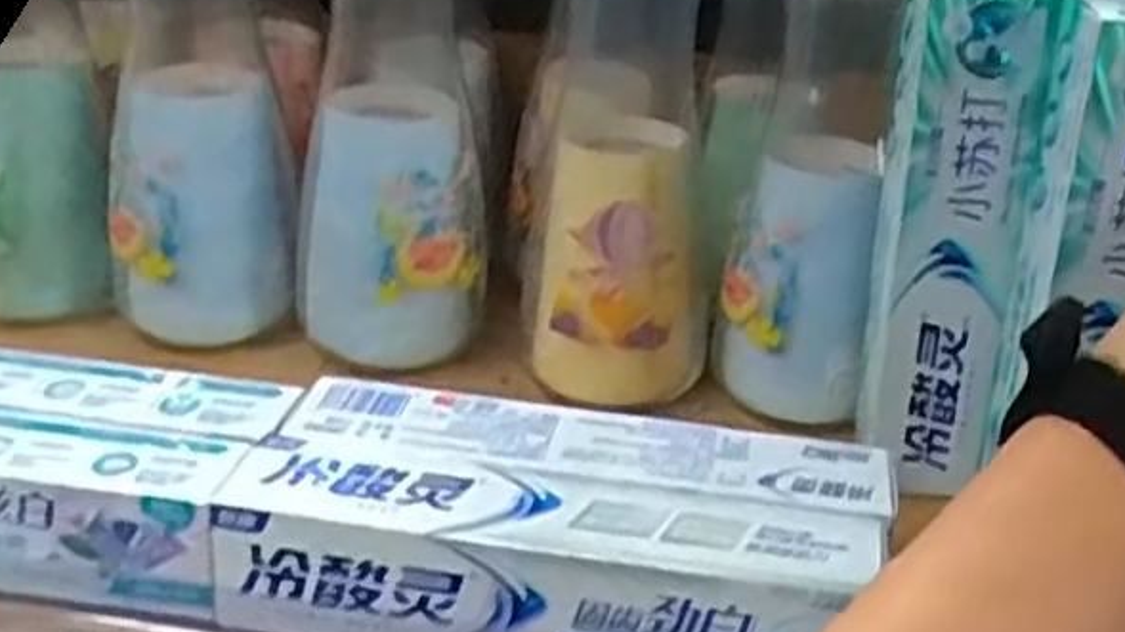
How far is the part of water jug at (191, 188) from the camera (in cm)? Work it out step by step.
Opposite edges: (202, 63), (202, 347)
Real span ≈ 13.9 cm
Span in the image = 347 - 63 = 284 px
Focal length ≈ 1250 px
Distance = focal length · real span / span in the image = 1250 · 13.9 / 284 = 61.2 cm
